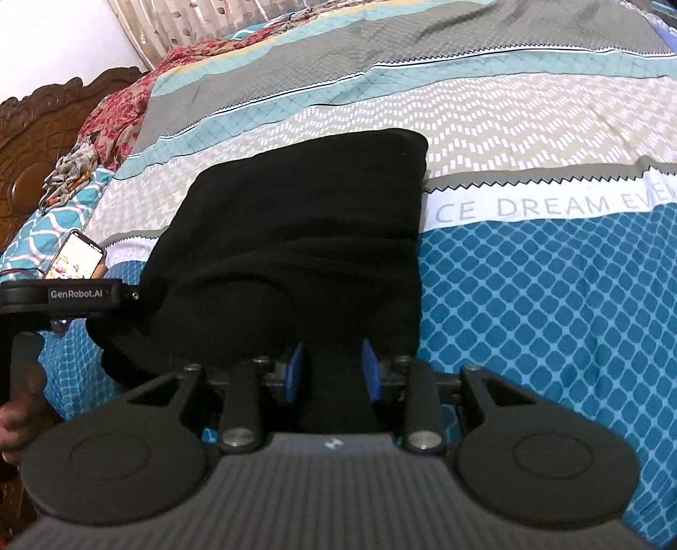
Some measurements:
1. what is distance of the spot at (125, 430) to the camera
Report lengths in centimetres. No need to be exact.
~5 centimetres
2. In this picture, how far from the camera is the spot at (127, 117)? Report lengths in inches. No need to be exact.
~26 inches
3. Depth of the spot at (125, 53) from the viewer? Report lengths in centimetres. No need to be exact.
~99 centimetres
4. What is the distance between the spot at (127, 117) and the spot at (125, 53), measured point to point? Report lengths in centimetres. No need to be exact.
~86 centimetres
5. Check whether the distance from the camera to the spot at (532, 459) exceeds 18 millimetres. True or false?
true
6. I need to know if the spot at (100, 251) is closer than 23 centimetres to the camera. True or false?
false
